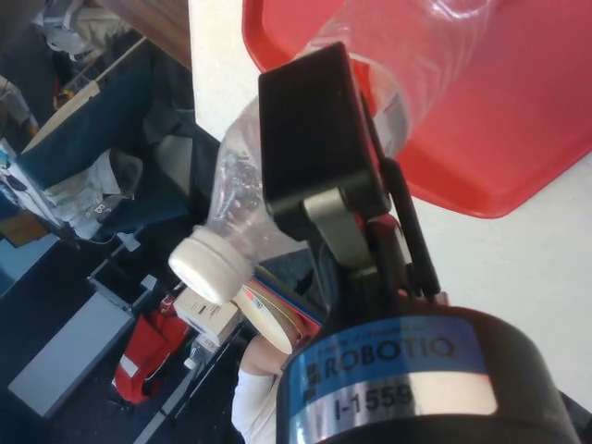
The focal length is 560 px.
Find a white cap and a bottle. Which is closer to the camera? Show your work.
White cap: pixel (206, 263), depth ≈ 21.4 cm
Bottle: pixel (435, 28), depth ≈ 24.8 cm
Comparison: 21.4 < 24.8
Answer: white cap
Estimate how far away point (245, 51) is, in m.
0.510
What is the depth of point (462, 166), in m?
0.442
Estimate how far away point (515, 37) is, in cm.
32.5
